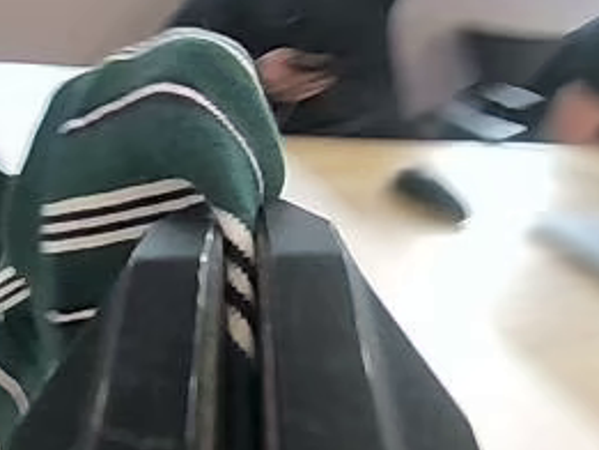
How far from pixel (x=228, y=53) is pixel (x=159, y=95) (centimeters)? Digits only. 1.6
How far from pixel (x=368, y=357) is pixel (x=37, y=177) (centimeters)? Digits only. 6.7
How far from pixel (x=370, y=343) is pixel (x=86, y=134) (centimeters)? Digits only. 5.8
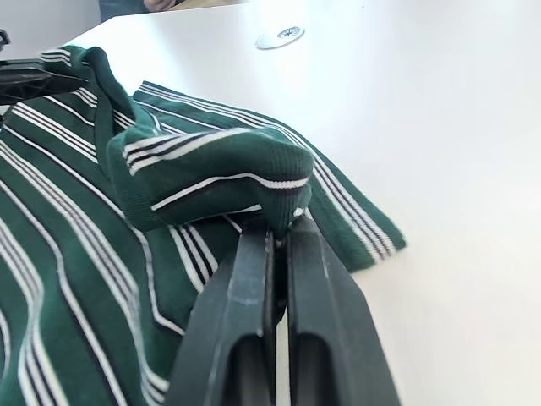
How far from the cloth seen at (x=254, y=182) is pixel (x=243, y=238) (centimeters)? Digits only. 1.9
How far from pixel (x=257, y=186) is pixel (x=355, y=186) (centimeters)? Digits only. 8.9
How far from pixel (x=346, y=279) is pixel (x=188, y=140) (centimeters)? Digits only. 6.7
